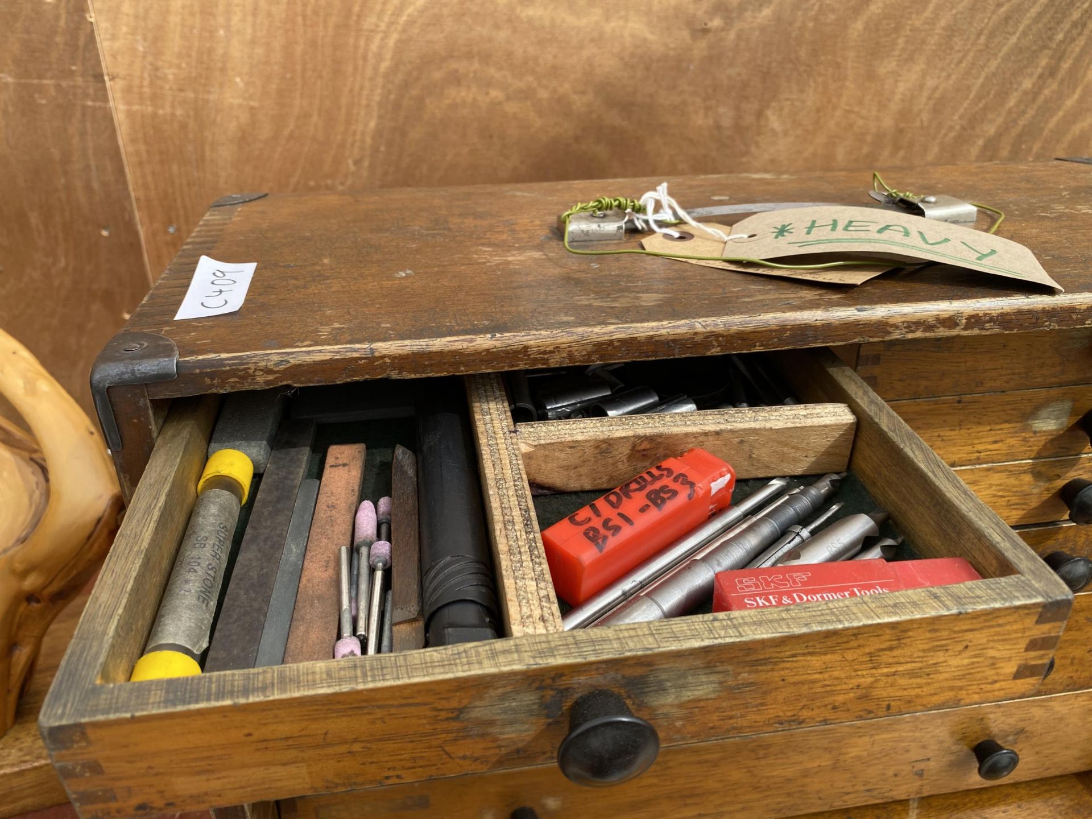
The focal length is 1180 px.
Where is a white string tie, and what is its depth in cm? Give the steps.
Position in the image: (669, 213)
Opposite edges: (627, 210), (745, 237)
Size in pixels = sqrt((745 - 627)^2 + (237 - 210)^2) = 121 px
Actual size ≈ 4.1 cm
Depth = focal length * actual size / size in pixels = 1180 * 4.1 / 121 = 40.0 cm
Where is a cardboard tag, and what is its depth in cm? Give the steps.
Position in the image: (882, 242)
Opposite edges: (676, 245), (1059, 287)
Size in pixels = sqrt((1059 - 676)^2 + (287 - 245)^2) = 385 px
Actual size ≈ 11.2 cm
Depth = focal length * actual size / size in pixels = 1180 * 11.2 / 385 = 34.3 cm
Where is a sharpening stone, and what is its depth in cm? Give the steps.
Position in the image: (261, 551)
Opposite edges: (226, 669), (300, 421)
Size in pixels = sqrt((300 - 226)^2 + (669 - 421)^2) = 259 px
Actual size ≈ 6.5 cm
Depth = focal length * actual size / size in pixels = 1180 * 6.5 / 259 = 29.6 cm
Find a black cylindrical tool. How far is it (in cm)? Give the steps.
Position in the image: (452, 521)
Opposite edges: (439, 381), (463, 641)
Size in pixels = sqrt((463 - 439)^2 + (641 - 381)^2) = 261 px
Actual size ≈ 6.6 cm
Depth = focal length * actual size / size in pixels = 1180 * 6.6 / 261 = 29.8 cm
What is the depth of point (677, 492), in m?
0.30
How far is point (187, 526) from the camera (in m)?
0.30
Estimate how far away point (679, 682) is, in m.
0.24
